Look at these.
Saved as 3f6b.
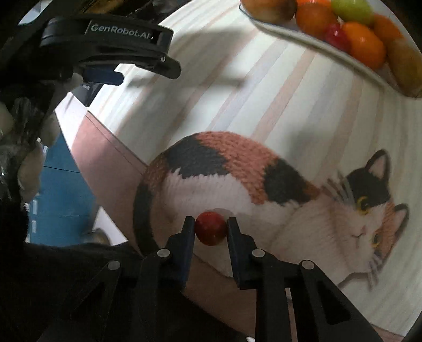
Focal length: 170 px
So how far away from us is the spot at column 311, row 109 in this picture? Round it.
0.13 m
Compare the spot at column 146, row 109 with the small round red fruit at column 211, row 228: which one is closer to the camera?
the small round red fruit at column 211, row 228
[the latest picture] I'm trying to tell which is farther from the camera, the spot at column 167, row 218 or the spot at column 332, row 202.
the spot at column 167, row 218
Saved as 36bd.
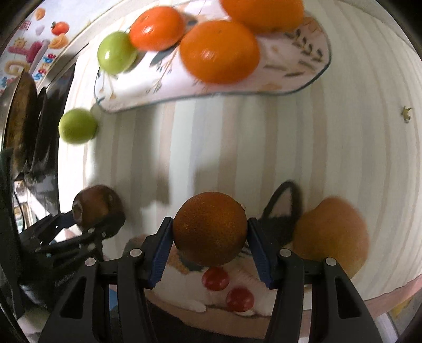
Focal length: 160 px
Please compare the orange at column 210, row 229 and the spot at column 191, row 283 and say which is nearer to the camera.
the orange at column 210, row 229
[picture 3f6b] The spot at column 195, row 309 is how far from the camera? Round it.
0.13 m
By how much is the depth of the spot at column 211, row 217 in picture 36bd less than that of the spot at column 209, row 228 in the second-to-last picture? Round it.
0.03 m
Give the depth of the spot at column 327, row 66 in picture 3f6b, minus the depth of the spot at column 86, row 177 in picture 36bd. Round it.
-0.07 m
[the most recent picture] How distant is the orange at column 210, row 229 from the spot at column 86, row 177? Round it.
0.22 m
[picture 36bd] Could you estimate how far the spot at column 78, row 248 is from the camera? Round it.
0.10 m
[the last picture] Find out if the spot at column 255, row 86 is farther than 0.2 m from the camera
nope
